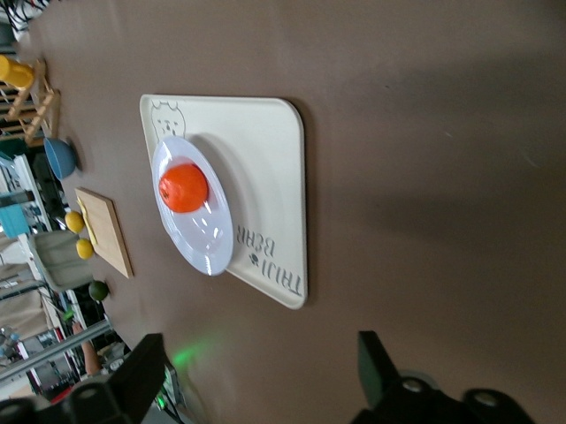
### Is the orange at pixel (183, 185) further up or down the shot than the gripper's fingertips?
Up.

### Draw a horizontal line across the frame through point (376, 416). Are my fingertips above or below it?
Above.

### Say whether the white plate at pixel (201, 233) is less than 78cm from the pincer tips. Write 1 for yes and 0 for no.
1

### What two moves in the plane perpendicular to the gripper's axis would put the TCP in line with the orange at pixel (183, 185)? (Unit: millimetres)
Left: 132mm, up: 61mm.

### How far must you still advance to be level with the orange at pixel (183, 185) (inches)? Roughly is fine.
13in.

